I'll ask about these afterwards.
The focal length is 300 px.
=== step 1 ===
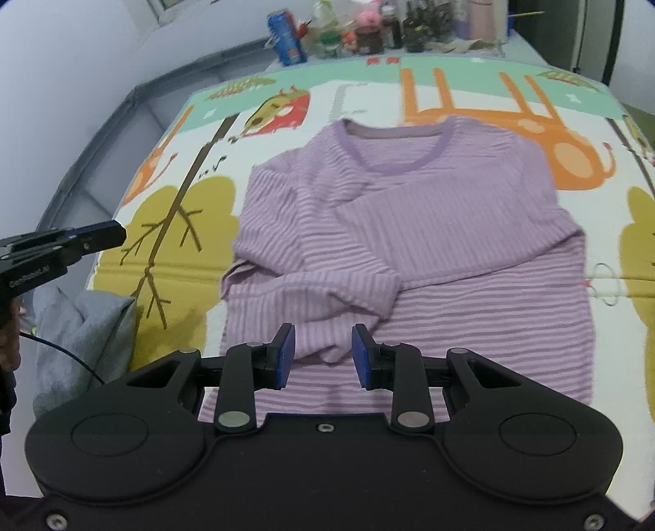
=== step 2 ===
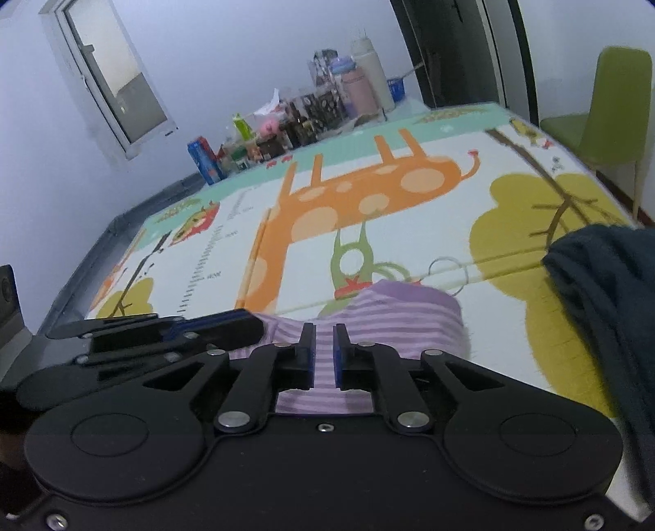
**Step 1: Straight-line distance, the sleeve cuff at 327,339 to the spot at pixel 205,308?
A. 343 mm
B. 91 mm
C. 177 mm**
C

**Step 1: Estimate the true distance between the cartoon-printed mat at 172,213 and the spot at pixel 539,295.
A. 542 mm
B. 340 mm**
A

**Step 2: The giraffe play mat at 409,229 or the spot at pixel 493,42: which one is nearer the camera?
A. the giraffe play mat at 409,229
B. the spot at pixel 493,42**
A

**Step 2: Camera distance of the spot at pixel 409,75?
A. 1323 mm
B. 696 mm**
A

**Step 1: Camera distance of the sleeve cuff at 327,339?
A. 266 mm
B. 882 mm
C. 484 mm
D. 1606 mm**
A

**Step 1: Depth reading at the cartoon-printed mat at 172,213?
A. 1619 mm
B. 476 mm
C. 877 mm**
B

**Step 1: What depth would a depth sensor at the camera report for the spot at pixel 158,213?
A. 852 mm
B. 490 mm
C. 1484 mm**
B

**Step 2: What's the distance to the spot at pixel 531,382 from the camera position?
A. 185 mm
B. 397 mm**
A

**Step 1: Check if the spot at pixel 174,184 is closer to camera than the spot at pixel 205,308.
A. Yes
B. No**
B

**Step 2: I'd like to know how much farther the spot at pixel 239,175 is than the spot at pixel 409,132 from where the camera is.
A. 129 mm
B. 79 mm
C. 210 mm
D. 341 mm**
C

